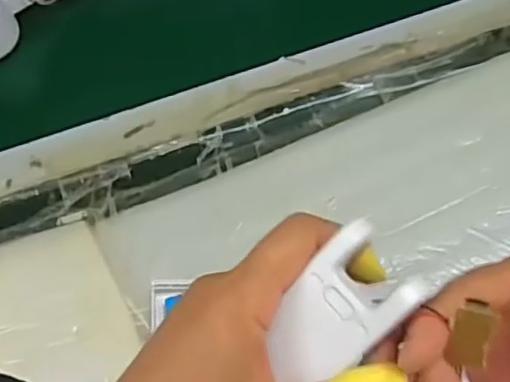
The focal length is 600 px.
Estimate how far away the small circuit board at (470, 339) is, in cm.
21.9
